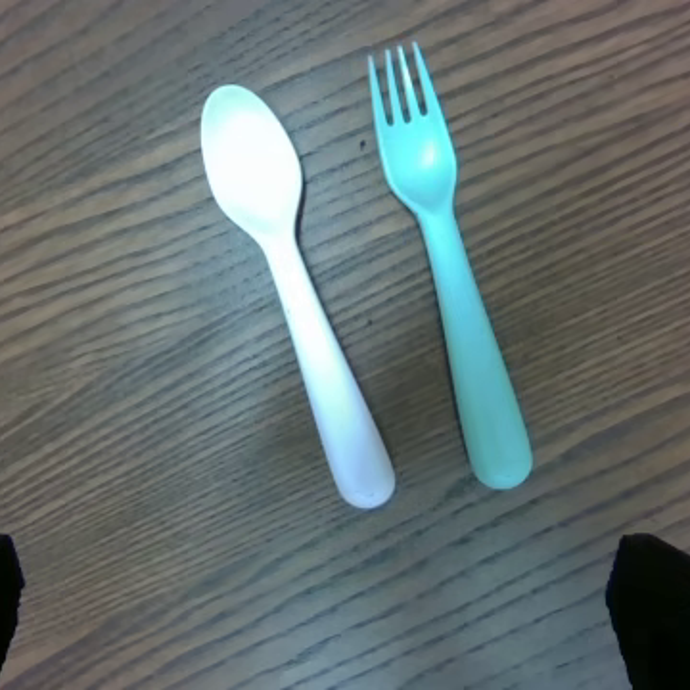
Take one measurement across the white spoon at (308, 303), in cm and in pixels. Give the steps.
True size ≈ 15.9 cm
Endpoints: (218, 88), (390, 496)
Size in pixels = √((390 − 218)² + (496 − 88)²) = 443 px
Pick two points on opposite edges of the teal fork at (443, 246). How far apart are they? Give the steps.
True size ≈ 16.3 cm
Endpoints: (387, 50), (511, 485)
Size in pixels = √((511 − 387)² + (485 − 50)²) = 452 px
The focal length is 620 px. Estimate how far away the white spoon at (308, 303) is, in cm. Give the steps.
Distance from the camera = focal length × true size / size in pixels = 620 × 15.9 / 443 = 22.3 cm
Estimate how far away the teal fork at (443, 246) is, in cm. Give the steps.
Distance from the camera = focal length × true size / size in pixels = 620 × 16.3 / 452 = 22.4 cm
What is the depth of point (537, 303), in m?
0.225
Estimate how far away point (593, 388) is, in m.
0.227
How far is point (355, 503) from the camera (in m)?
0.234
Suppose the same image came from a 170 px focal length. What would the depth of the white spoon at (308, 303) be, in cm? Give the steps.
Distance from the camera = focal length × true size / size in pixels = 170 × 15.9 / 443 = 6.1 cm
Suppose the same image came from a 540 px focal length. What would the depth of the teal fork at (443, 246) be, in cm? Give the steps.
Distance from the camera = focal length × true size / size in pixels = 540 × 16.3 / 452 = 19.5 cm
